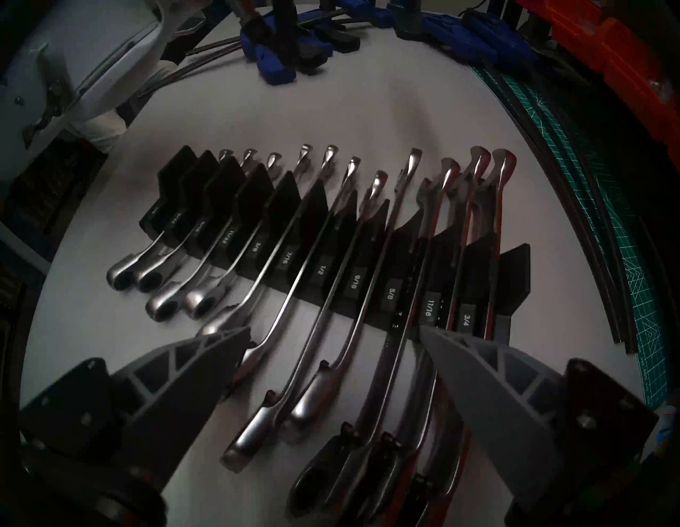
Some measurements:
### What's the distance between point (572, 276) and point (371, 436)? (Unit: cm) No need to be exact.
17

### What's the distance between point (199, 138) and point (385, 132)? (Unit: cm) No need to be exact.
17

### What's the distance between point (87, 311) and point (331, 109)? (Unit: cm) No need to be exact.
25

